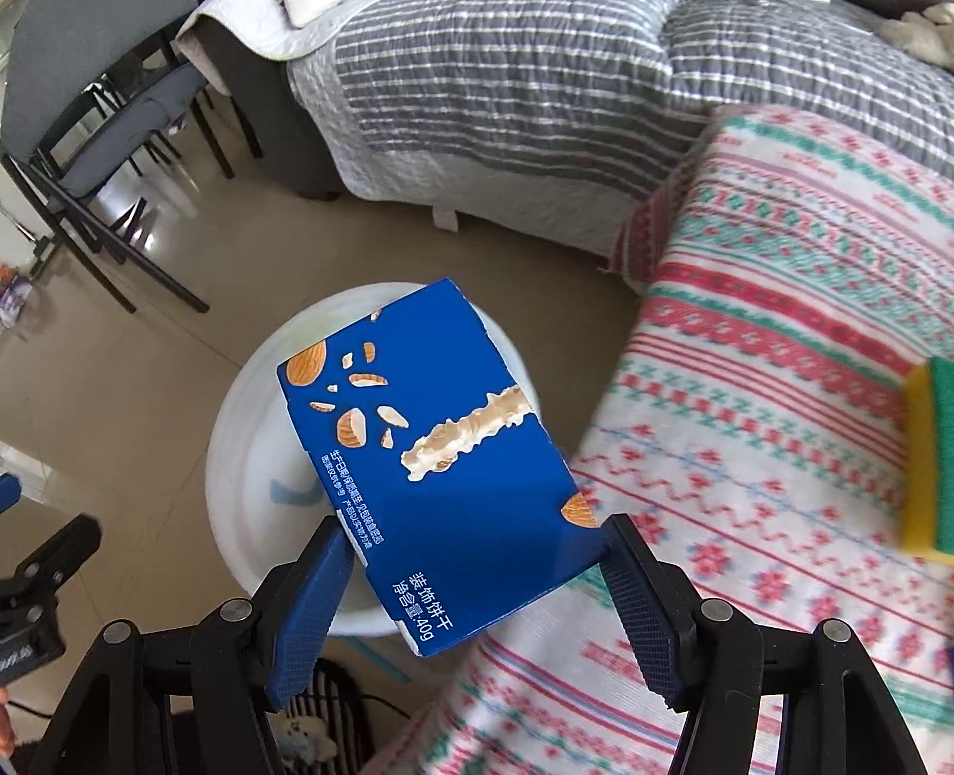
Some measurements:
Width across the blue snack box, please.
~0.056 m.
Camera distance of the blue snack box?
~0.101 m.
